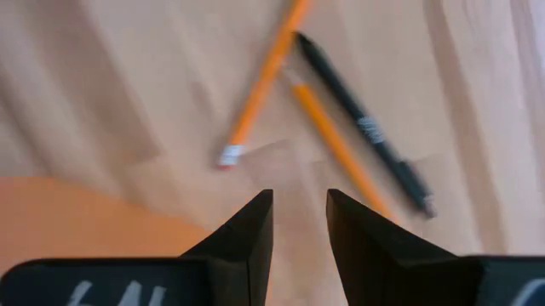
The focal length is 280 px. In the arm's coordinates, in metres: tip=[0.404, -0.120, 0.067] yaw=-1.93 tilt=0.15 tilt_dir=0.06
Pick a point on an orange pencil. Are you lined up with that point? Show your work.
Orange pencil: pixel (232, 152)
Where the gripper would land: (299, 159)
Offset right in the image ≈ -0.042 m
Offset up in the image ≈ 0.004 m
Image right, in the arm's axes = (cos(yaw), sin(yaw)) = (cos(-1.93), sin(-1.93)) = (-0.352, -0.936)
Image up, in the arm's axes = (-sin(yaw), cos(yaw)) = (0.936, -0.352)
Move = offset right × image right + offset up × image up = -0.042 × (-0.352, -0.936) + 0.004 × (0.936, -0.352) = (0.019, 0.038) m
New position = tip + move = (0.404, -0.120) + (0.019, 0.038) = (0.423, -0.082) m
Length of the move = √(0.019² + 0.038²) = 0.042 m
Lined up (within 0.02 m)? 0.042 ≥ 0.02, so no
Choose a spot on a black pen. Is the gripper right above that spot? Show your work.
Black pen: pixel (417, 191)
Where the gripper would land: (299, 159)
Offset right in the image ≈ 0.076 m
Offset up in the image ≈ -0.021 m
Image right, in the arm's axes = (cos(yaw), sin(yaw)) = (cos(-1.93), sin(-1.93)) = (-0.352, -0.936)
Image up, in the arm's axes = (-sin(yaw), cos(yaw)) = (0.936, -0.352)
Move = offset right × image right + offset up × image up = 0.076 × (-0.352, -0.936) + (-0.021) × (0.936, -0.352) = (-0.046, -0.064) m
New position = tip + move = (0.404, -0.120) + (-0.046, -0.064) = (0.358, -0.184) m
Length of the move = √((-0.046)² + (-0.064)²) = 0.079 m
Lined up (within 0.02 m)? 0.079 ≥ 0.02, so no
